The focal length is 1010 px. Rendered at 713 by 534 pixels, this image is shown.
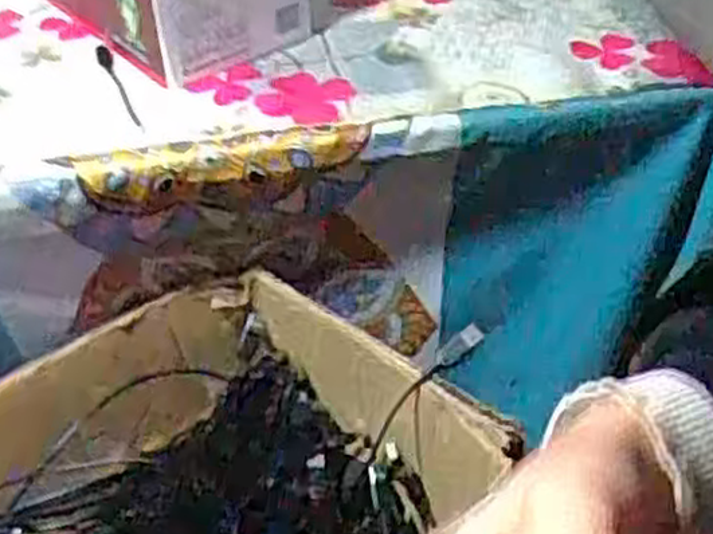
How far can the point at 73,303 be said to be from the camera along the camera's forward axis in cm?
72.2

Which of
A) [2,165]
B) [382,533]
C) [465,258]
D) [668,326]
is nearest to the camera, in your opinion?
[2,165]

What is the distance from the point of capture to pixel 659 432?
32.1 cm

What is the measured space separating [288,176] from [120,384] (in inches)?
7.66

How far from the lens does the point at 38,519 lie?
0.642 meters

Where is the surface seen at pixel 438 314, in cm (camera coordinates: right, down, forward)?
(6.7, 3.8, 80.3)

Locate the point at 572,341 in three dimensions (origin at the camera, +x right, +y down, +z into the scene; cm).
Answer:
(18.3, 6.3, 84.4)

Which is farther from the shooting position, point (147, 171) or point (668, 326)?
point (668, 326)

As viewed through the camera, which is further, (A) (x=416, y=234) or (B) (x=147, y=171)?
(A) (x=416, y=234)

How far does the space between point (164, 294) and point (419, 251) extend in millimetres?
187

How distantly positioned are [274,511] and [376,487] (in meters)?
0.087

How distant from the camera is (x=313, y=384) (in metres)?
0.765

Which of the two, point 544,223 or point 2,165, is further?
point 544,223

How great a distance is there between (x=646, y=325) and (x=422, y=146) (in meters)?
0.302

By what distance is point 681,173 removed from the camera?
743 mm

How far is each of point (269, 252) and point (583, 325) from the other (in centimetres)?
27.9

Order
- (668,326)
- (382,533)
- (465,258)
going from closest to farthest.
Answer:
(382,533)
(465,258)
(668,326)

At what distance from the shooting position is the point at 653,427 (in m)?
0.321

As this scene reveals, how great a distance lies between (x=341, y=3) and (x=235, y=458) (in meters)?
0.344

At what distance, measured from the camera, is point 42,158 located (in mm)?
628

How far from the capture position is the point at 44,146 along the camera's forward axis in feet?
2.078

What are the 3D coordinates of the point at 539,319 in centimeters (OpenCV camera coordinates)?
(15.1, 4.3, 82.2)

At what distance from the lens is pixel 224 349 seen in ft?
2.471
